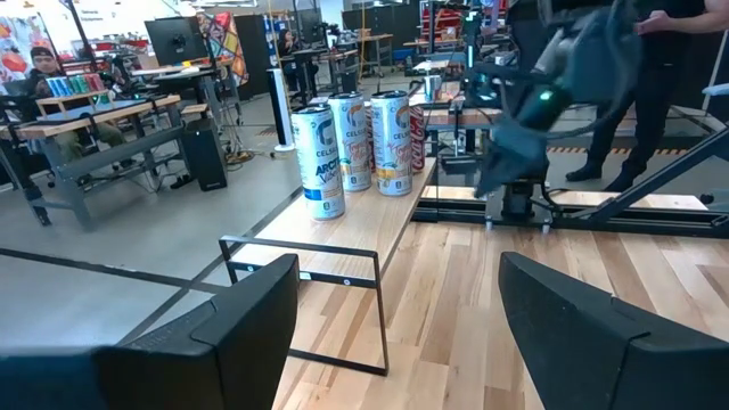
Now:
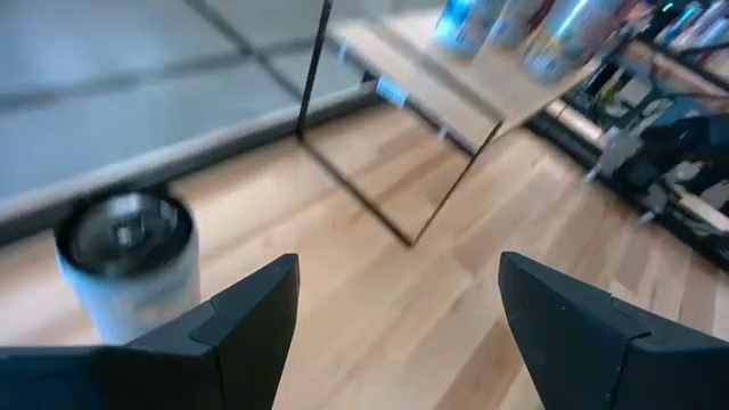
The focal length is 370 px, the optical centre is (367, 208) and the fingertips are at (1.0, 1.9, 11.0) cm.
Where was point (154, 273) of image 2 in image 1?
out of view
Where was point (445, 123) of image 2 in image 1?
[343, 277]
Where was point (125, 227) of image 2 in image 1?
out of view
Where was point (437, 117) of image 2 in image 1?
[336, 276]
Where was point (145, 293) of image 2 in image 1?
out of view
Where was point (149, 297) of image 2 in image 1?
out of view
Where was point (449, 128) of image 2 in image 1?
[348, 278]
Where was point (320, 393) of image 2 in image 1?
out of view
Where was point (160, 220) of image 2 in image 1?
out of view
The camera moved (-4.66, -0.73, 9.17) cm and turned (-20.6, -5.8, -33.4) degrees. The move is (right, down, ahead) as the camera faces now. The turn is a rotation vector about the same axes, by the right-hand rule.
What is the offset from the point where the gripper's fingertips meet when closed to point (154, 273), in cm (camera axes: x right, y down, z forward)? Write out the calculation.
Match in image 1: out of view, so can't triangulate
Estimated depth ≈ 15.7 cm
Right of the camera = (x − centre x) × depth ÷ focal length = (154 − 367) × 15.7 ÷ 370 = -9.0 cm
Down from the camera = (y − centre y) × depth ÷ focal length = (273 − 208) × 15.7 ÷ 370 = 2.8 cm
Offset = (right, down, depth) − fingertips = (-9.0, 2.8, 15.7) − (1.0, 1.9, 11.0) = (-10.0, 0.9, 4.7) cm
Between the fingers? no
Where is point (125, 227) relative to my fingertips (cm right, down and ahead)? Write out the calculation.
Match in image 1: out of view, so can't triangulate
Estimated depth ≈ 16.4 cm
Right of the camera = (x − centre x) × depth ÷ focal length = (125 − 367) × 16.4 ÷ 370 = -10.7 cm
Down from the camera = (y − centre y) × depth ÷ focal length = (227 − 208) × 16.4 ÷ 370 = 0.8 cm
Offset = (right, down, depth) − fingertips = (-10.7, 0.8, 16.4) − (1.0, 1.9, 11.0) = (-11.7, -1.1, 5.4) cm
Between the fingers? no
